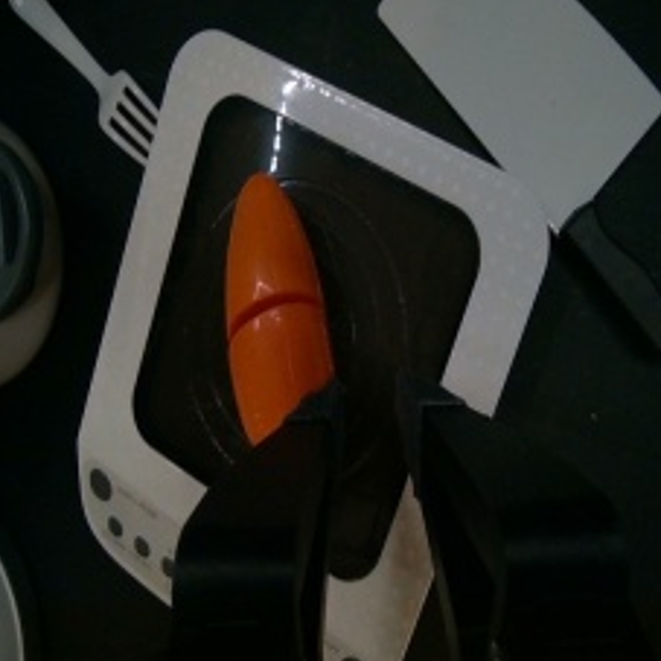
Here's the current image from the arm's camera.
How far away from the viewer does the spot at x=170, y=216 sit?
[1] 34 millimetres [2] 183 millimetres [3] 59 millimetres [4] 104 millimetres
[2] 183 millimetres
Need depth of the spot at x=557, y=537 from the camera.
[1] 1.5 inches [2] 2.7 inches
[2] 2.7 inches
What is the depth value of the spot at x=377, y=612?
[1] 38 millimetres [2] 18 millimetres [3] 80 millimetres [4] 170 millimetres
[4] 170 millimetres
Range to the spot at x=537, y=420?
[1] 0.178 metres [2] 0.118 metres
[1] 0.178 metres
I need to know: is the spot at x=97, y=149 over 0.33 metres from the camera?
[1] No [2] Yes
[1] No
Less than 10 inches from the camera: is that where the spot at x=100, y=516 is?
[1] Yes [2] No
[1] Yes
